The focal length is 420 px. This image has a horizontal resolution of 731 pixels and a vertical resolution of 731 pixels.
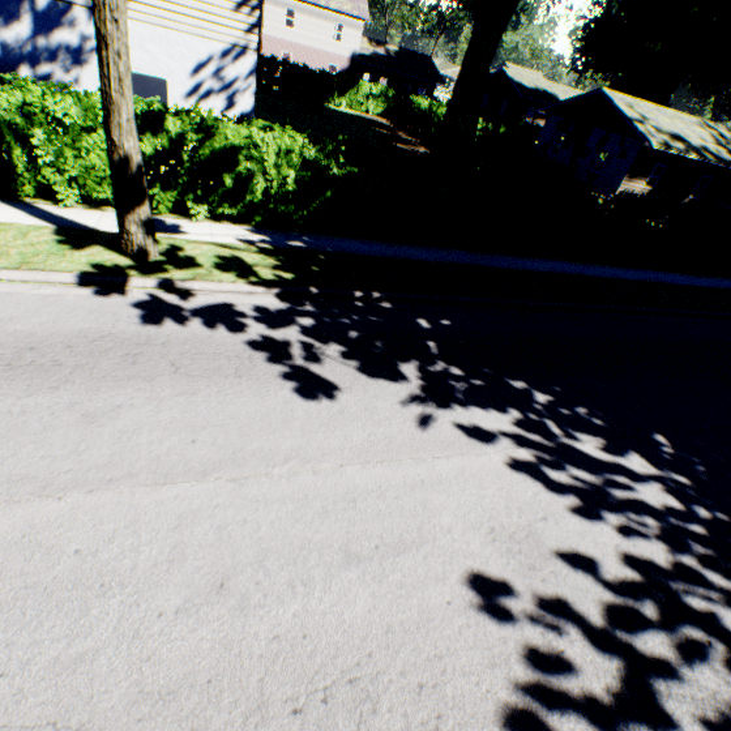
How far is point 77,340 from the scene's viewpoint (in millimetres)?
6003

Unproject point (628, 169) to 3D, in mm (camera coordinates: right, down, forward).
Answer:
(17632, -13123, 28382)

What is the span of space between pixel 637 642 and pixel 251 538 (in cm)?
407

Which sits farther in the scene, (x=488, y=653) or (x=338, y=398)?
(x=338, y=398)

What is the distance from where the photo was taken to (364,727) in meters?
3.17

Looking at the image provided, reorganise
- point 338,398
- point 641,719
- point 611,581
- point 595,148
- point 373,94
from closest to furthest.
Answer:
point 641,719, point 611,581, point 338,398, point 595,148, point 373,94

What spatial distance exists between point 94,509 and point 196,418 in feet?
5.00

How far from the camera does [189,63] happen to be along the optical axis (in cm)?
1088

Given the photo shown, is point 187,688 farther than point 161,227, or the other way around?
point 161,227

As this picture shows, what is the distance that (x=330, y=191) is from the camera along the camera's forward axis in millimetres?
11663

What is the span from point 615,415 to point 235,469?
656 centimetres

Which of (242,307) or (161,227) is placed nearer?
(242,307)

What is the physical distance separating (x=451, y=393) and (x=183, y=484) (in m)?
4.26

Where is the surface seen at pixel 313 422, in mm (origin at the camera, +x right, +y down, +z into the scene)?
(-708, 787, 5703)

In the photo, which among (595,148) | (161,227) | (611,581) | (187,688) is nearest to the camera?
(187,688)

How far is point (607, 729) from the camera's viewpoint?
353 centimetres

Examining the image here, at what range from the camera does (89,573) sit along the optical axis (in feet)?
11.9

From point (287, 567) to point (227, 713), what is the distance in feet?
3.91

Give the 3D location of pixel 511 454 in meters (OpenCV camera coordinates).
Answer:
(2.11, 1.31, 6.03)

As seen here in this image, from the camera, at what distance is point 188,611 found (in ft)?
11.6

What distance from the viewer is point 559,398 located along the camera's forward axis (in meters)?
7.53

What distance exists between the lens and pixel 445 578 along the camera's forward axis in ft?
14.1

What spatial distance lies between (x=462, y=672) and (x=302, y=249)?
882 centimetres
